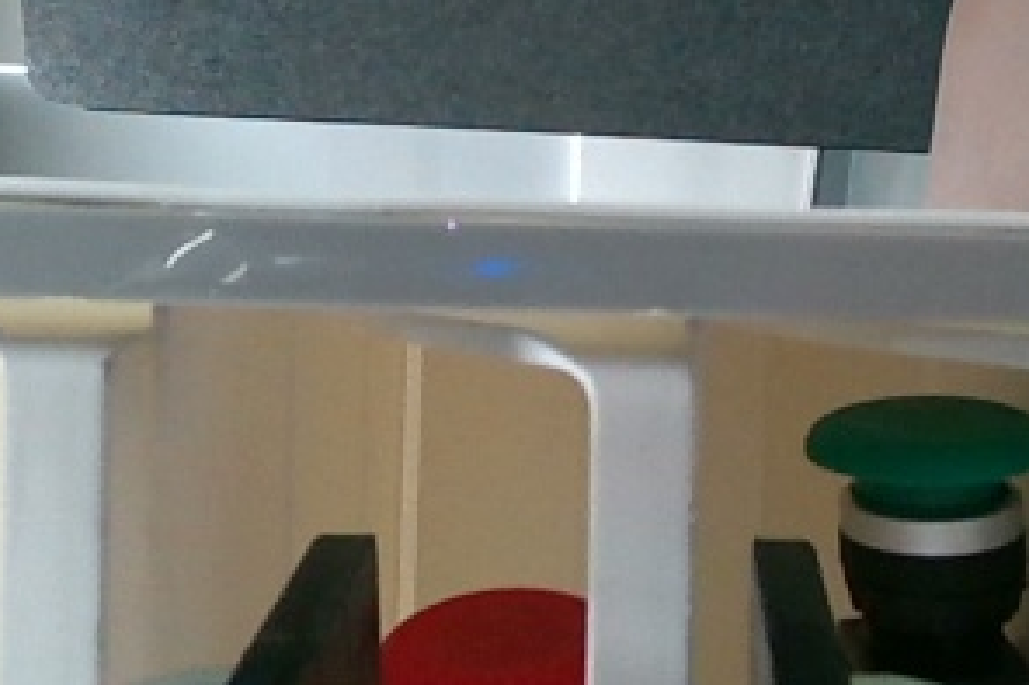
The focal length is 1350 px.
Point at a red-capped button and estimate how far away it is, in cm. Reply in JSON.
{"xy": [484, 669], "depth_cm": 19.6}
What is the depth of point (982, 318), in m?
0.151
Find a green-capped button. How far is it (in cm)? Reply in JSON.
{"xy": [926, 453], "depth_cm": 20.3}
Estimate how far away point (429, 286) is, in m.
0.148
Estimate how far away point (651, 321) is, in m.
0.155
